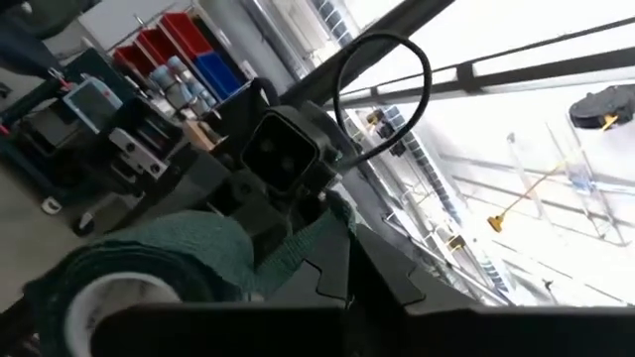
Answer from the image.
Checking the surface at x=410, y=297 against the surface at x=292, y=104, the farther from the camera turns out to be the surface at x=292, y=104.
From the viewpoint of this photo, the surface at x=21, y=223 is 165 cm away.
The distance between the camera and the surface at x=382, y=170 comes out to 493 cm.
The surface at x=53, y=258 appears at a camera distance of 167 cm.
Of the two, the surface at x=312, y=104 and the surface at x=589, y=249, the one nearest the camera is the surface at x=312, y=104.
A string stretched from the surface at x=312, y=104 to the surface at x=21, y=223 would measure 209 cm.
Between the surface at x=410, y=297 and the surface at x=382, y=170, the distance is 497 cm.
